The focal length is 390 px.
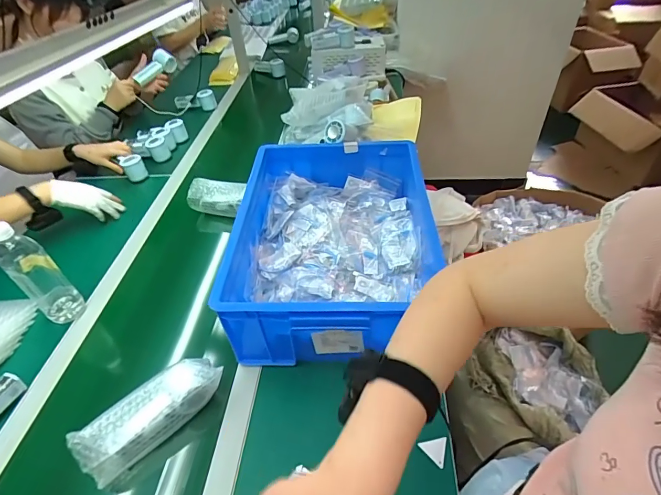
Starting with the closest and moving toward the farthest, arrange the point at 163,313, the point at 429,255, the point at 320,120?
1. the point at 429,255
2. the point at 320,120
3. the point at 163,313

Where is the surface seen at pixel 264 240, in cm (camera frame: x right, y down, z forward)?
(-13.1, -1.3, 78.0)

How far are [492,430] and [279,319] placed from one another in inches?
25.64

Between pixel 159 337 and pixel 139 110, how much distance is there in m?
1.168

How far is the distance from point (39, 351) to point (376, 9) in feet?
5.206

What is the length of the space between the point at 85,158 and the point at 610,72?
8.712 ft

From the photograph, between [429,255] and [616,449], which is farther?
[429,255]

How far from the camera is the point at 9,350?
710 millimetres

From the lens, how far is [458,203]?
1124mm

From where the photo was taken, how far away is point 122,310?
185.2 centimetres

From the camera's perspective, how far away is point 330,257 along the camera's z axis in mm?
750

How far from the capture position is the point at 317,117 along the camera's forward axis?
1.005 metres

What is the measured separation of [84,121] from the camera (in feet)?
4.062

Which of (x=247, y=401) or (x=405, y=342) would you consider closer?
(x=405, y=342)

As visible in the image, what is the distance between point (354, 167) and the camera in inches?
35.46

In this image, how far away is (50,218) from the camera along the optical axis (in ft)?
2.962

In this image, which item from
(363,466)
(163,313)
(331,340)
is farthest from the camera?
(163,313)

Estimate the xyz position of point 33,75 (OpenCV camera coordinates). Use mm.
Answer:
(-855, -496, 1133)

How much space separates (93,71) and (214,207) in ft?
2.378

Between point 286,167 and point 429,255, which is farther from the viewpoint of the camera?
point 286,167

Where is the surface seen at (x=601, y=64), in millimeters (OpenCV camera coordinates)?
(1512, -1018, 2191)

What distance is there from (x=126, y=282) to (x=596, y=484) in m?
1.882

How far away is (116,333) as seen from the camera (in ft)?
6.243
